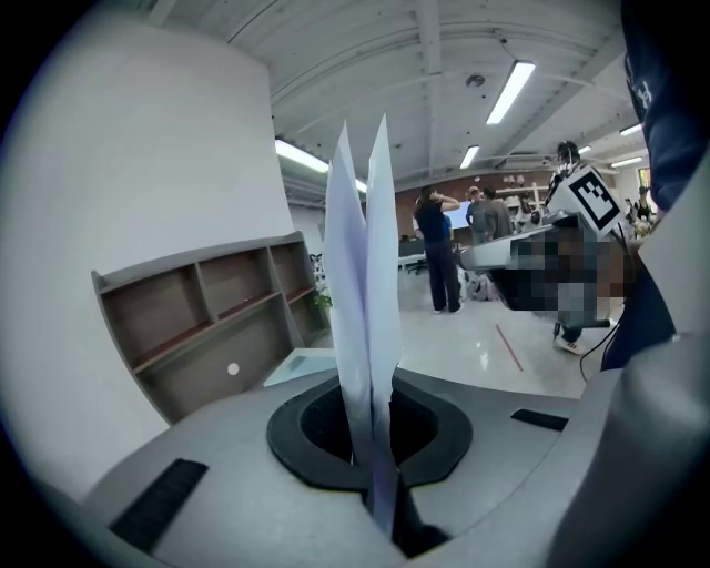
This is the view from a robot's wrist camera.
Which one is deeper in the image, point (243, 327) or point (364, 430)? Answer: Point (243, 327)
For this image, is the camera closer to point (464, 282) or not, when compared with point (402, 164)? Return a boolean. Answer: True
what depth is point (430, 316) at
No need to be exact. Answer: About 2.2 metres
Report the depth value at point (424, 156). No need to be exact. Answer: About 3.2 metres
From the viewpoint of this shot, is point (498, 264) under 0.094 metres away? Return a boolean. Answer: False
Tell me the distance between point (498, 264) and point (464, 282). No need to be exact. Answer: About 2.7 metres
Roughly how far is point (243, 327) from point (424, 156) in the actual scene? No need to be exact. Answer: About 4.6 metres
